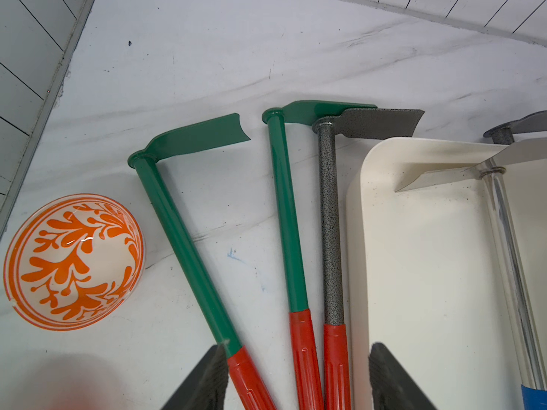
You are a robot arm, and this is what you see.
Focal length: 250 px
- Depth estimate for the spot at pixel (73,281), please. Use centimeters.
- The spot at pixel (73,281) sits about 26.2 cm away.
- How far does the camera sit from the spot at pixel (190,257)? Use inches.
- About 10.7 in.
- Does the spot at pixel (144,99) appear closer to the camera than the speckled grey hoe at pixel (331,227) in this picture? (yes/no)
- no
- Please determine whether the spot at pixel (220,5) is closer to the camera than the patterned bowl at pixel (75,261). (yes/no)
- no
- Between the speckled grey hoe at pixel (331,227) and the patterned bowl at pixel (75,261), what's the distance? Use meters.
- Close to 0.274 m.
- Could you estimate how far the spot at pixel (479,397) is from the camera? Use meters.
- About 0.274 m.
